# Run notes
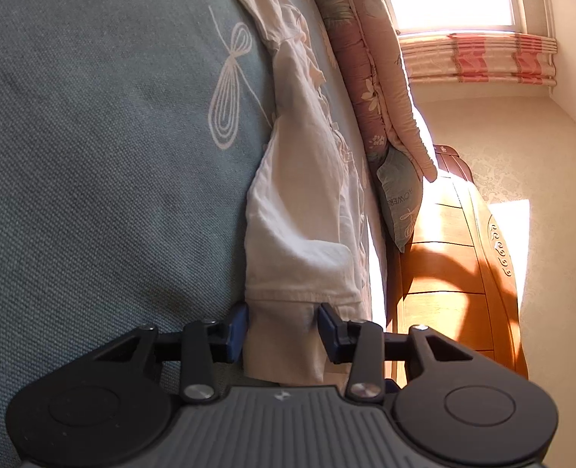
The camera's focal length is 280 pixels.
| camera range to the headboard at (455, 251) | 1134mm |
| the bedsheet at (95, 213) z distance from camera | 85mm |
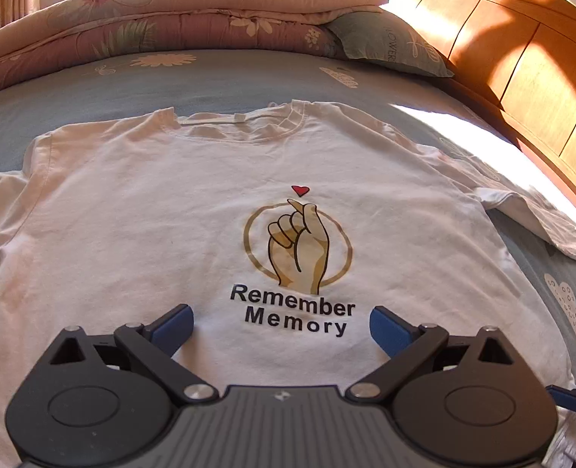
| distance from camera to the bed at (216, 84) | 399mm |
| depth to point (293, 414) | 50mm |
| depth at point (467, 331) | 165mm |
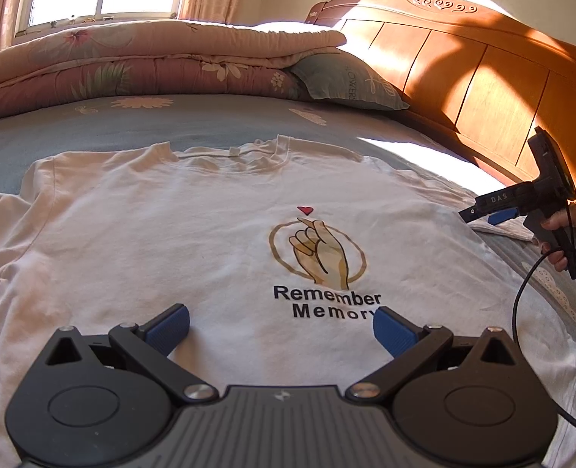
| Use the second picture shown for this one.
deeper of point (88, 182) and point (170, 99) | Point (170, 99) |
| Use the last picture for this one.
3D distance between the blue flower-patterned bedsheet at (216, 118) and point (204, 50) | 381mm |
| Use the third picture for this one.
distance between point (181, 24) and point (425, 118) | 855mm |
